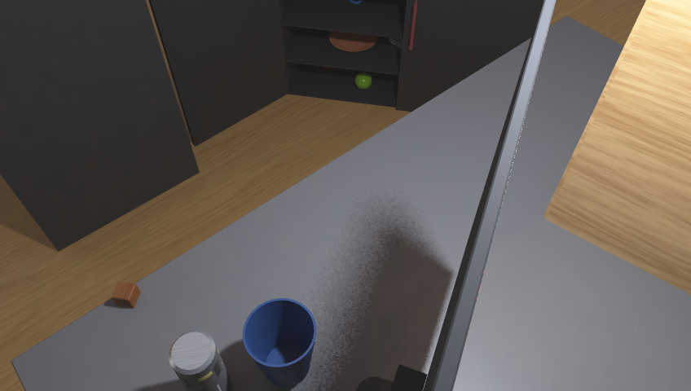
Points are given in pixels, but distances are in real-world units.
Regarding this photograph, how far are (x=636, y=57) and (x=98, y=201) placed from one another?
1.420 meters

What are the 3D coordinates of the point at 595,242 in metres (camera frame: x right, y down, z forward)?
(0.395, 0.074, 0.878)

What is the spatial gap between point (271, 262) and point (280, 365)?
23.4 cm

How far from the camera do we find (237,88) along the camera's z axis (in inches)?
72.38

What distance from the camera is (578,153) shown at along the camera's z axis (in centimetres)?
78.7

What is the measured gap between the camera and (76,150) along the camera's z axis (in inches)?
56.47

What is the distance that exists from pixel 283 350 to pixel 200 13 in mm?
1126

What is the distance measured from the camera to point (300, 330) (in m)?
0.738

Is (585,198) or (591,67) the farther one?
(591,67)

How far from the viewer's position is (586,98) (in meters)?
1.094

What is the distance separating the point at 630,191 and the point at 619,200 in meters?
0.025

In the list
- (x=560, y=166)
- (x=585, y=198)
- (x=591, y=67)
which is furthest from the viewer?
(x=591, y=67)

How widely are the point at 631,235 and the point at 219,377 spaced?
2.028 feet

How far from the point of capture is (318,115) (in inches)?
77.38

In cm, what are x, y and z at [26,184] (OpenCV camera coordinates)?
(-80.5, -2.8, 140.0)

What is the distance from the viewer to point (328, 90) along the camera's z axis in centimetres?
203.8

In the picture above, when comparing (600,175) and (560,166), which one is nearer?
(600,175)

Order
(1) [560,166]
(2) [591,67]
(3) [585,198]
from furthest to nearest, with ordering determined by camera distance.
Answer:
1. (2) [591,67]
2. (1) [560,166]
3. (3) [585,198]

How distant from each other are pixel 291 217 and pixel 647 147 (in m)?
0.527

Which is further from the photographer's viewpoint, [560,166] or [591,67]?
[591,67]

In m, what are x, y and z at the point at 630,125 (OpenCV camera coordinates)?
(0.363, -0.090, 0.708)

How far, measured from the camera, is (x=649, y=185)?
74.9 cm

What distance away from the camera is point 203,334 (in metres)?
0.644
